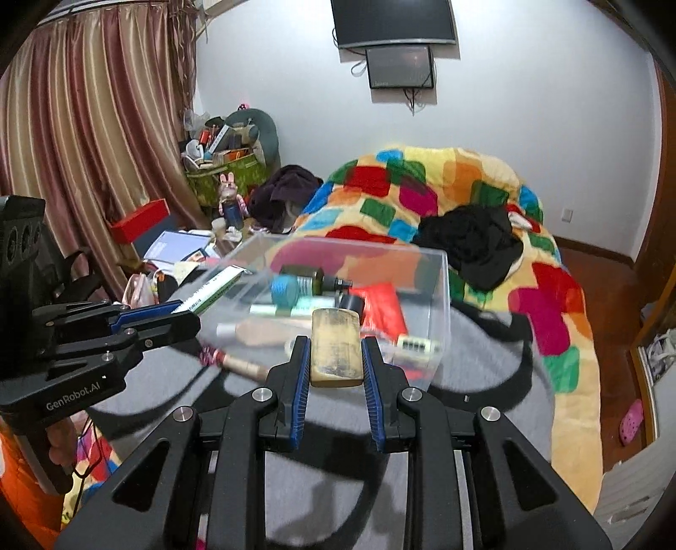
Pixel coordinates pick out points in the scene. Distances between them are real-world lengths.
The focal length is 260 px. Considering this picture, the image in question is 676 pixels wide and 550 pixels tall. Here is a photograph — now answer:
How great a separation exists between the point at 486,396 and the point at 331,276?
228mm

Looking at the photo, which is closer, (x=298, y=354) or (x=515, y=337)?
(x=298, y=354)

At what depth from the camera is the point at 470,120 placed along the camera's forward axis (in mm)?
1219

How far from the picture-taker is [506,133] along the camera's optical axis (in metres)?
1.16

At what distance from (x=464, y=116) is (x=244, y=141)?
1517 millimetres

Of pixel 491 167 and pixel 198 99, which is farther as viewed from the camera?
pixel 198 99

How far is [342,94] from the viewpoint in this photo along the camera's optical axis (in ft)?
4.61

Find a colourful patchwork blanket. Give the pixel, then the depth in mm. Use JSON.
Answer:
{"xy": [423, 187], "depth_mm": 795}

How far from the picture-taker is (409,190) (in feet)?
2.58

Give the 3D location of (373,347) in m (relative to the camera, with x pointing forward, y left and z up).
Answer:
(0.110, -0.018, -0.028)

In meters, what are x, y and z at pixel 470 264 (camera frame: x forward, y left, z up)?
(0.578, -0.340, 0.041)

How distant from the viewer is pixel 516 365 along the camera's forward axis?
21.4cm

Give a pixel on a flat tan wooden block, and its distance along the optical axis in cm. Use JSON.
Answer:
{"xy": [336, 352], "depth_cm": 11.3}

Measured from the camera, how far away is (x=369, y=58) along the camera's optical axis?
1.13 meters

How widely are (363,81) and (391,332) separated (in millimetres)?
1693

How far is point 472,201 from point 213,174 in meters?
1.65

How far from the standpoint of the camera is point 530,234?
0.60m

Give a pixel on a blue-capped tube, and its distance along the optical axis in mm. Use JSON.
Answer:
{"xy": [284, 289], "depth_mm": 283}

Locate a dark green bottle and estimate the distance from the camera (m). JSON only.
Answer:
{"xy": [305, 278], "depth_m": 0.319}

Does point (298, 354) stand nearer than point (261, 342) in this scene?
Yes

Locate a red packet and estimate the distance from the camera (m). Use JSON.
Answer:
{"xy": [383, 308], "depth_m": 0.284}

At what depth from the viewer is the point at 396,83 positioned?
119.3 cm
